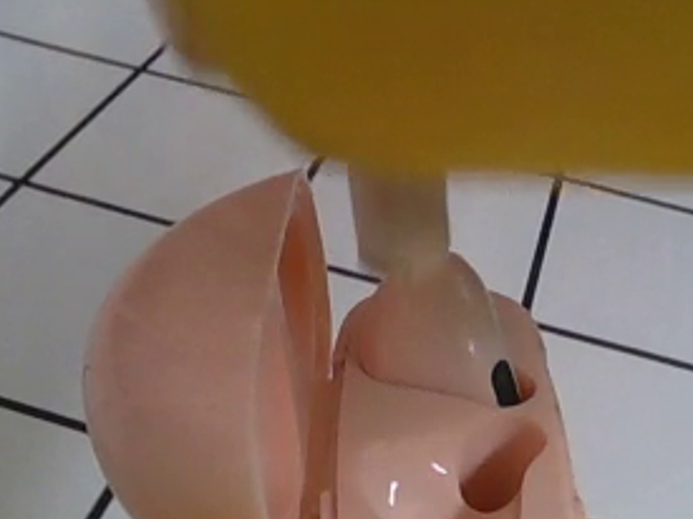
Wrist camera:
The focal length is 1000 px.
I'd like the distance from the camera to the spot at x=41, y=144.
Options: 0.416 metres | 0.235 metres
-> 0.416 metres
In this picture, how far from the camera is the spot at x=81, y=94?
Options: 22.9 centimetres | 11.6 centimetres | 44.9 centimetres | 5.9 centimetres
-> 44.9 centimetres
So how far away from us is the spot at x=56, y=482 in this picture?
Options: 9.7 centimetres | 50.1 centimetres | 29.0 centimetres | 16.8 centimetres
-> 29.0 centimetres
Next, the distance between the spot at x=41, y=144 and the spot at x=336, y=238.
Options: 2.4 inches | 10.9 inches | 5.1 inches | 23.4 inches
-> 5.1 inches
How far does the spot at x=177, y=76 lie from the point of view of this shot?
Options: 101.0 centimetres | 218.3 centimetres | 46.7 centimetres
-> 46.7 centimetres
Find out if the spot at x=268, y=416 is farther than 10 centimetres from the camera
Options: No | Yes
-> No
